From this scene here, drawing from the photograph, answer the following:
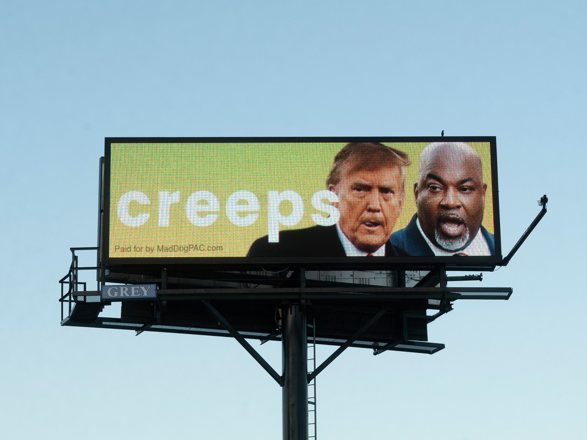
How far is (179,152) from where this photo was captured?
1204 inches

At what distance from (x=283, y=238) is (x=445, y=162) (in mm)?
4402

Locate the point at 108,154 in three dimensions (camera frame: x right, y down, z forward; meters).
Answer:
(-4.36, -1.54, 30.32)

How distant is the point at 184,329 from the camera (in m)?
32.5

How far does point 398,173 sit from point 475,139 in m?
2.13

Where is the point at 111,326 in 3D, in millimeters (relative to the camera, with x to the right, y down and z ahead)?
(-4478, 2629, 31521)

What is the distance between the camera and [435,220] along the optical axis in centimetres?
3047

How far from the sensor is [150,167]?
30380 millimetres

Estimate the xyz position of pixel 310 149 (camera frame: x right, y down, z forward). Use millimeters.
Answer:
(402, -1708, 30857)

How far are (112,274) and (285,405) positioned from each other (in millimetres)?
5163

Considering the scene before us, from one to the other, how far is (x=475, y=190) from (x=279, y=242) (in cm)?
492

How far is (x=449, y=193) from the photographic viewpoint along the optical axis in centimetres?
3067

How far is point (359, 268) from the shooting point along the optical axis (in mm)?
30231

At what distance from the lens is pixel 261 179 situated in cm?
3053

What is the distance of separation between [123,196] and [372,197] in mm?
5901

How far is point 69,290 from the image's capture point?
30110 millimetres

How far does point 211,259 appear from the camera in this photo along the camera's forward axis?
29.7 meters

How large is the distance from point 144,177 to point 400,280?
21.9ft
